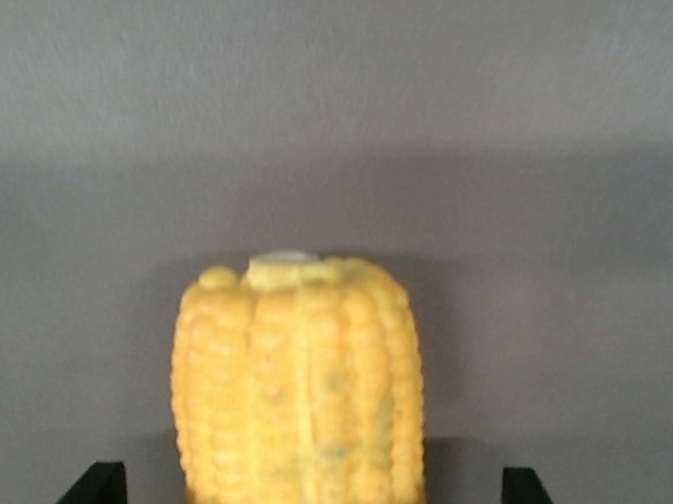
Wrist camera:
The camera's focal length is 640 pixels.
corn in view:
Yes
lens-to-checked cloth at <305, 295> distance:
No checked cloth in this image
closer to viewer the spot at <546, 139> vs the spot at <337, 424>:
The spot at <337, 424>
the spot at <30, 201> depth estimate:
15.7 cm
